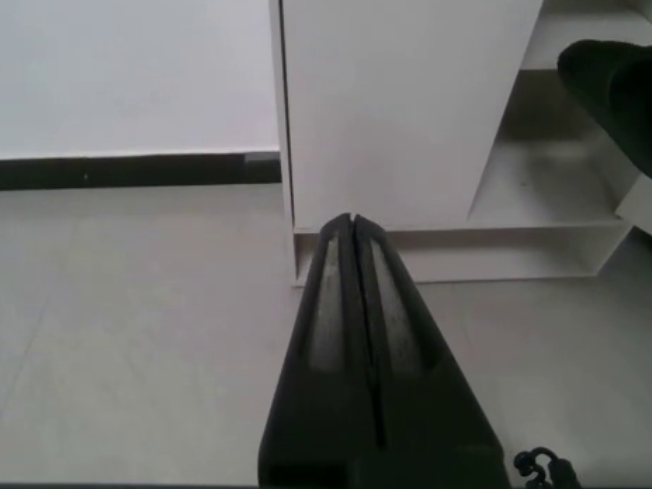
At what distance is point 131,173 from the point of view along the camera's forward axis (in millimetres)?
640

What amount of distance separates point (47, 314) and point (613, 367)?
2.172 ft

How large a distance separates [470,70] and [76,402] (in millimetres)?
497

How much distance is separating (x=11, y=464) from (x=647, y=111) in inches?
24.20

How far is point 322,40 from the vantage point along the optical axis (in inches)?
13.03

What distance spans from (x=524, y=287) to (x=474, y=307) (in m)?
0.08

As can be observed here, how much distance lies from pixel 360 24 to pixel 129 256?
1.373 feet

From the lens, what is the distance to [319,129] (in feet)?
1.26

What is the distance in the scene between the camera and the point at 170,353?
50.8 cm

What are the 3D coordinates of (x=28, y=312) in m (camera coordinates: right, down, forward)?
(-0.359, 0.082, 0.536)

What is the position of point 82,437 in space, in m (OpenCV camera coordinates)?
(-0.248, 0.197, 0.451)

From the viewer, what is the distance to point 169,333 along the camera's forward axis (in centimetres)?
52.3

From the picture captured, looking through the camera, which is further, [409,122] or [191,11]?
[191,11]

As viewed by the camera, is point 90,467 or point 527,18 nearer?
point 527,18

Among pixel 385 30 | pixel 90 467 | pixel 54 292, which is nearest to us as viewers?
pixel 385 30

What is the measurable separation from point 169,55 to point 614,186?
0.53 meters

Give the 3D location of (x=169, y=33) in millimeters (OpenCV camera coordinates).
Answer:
(-180, -242, 518)

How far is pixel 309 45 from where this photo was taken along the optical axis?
1.091ft

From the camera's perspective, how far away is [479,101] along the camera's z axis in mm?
380

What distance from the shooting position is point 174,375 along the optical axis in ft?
1.61

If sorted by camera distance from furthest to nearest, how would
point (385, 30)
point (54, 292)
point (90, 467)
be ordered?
point (54, 292) → point (90, 467) → point (385, 30)

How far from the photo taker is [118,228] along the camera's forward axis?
0.61 m

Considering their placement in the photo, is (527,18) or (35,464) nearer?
(527,18)
